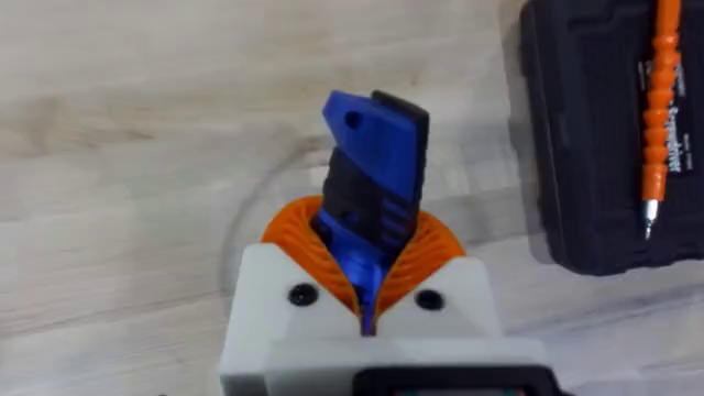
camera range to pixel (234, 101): 13 inches.
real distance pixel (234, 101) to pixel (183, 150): 2 inches.
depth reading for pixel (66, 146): 13 inches.
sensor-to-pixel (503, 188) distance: 14 inches.
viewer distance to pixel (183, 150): 13 inches.
